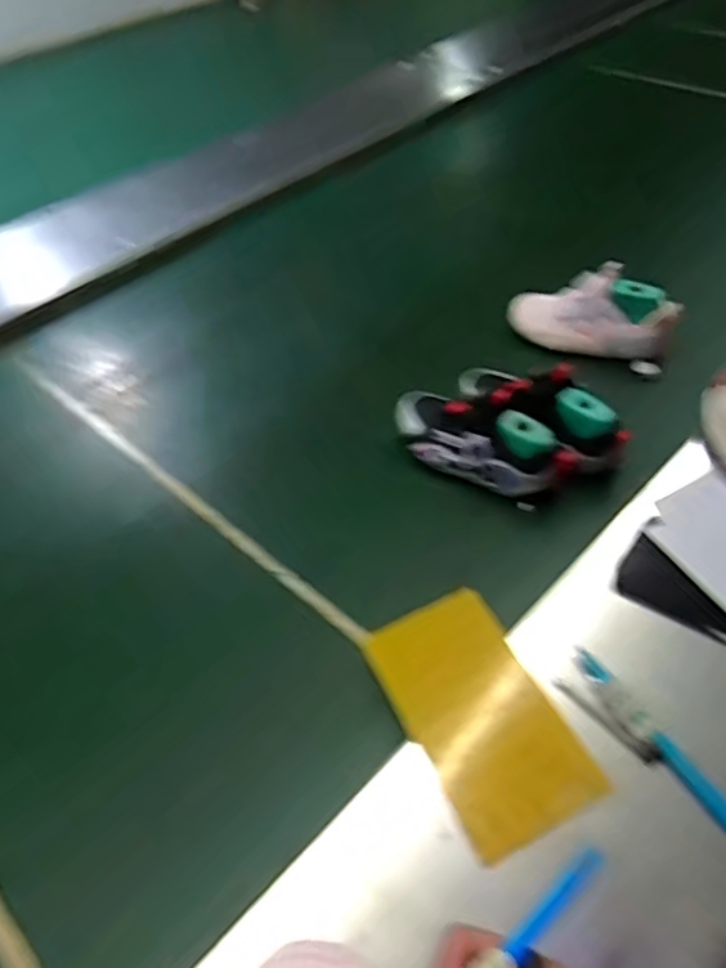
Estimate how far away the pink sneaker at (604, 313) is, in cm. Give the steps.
Opposite edges: (510, 300), (668, 344)
Physical size across the view ≈ 19.1 cm
Size in the image = √((668 − 510)² + (344 − 300)²) = 164 px
Focal length ≈ 750 px
Distance from the camera = focal length × physical size / size in the image = 750 × 19.1 / 164 = 87.3 cm
